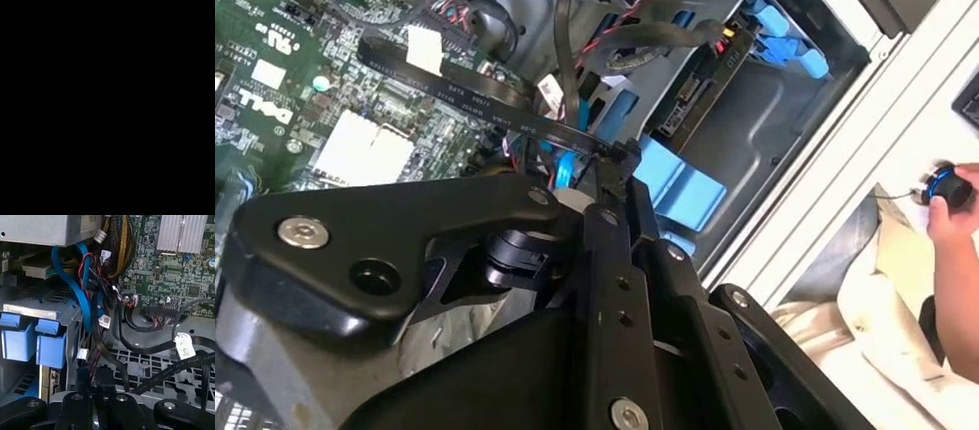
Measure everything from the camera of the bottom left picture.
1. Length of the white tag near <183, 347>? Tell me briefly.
Approximately 2cm.
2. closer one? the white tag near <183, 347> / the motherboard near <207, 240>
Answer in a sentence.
The nearer one is the white tag.
